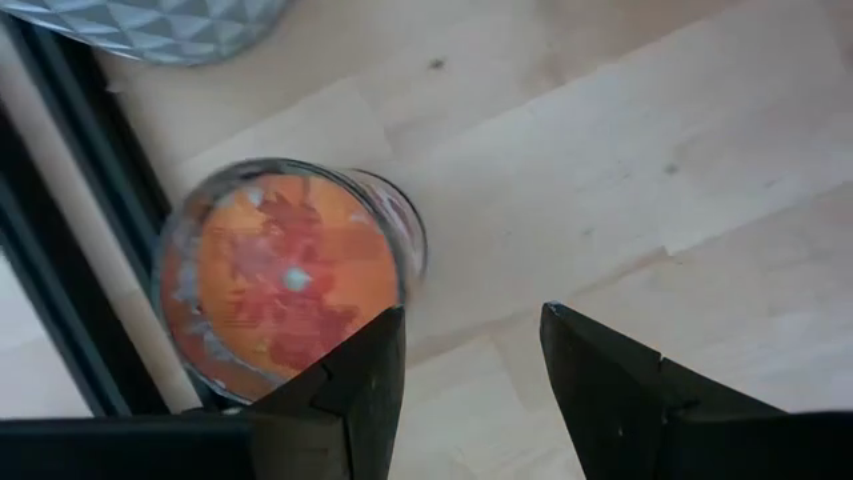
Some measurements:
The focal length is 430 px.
### Suppose you stand behind the camera facing the same way. Which shoulder, right or left, is the mottled grey jar at pixel (x=179, y=32) farther from?
[A] right
[B] left
[A]

### If the photo is revealed on screen with a downward wipe, which of the mottled grey jar at pixel (x=179, y=32) or the orange candle jar at pixel (x=291, y=255) shows up first?
[A] the orange candle jar
[B] the mottled grey jar
[B]

